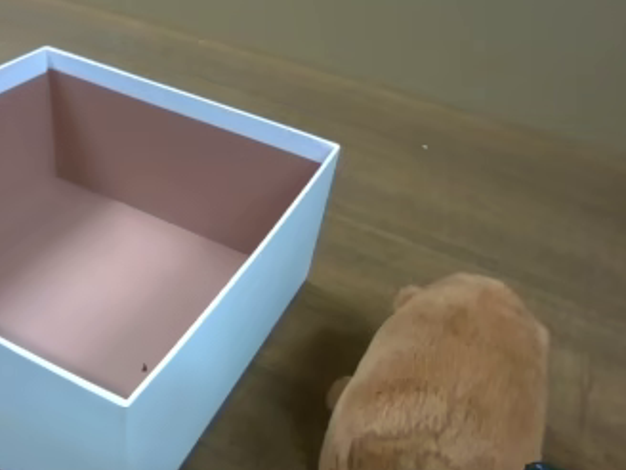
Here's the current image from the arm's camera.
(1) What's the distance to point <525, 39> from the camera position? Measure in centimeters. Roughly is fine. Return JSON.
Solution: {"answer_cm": 58}
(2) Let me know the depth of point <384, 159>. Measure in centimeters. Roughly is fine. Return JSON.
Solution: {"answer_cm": 51}
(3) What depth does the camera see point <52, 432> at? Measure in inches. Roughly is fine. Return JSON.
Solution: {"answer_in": 8}
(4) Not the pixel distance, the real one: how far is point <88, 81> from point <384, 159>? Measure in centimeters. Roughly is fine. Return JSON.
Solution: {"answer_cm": 25}
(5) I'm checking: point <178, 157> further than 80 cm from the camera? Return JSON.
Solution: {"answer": false}
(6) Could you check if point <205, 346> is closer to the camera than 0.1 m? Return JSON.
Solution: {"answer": false}
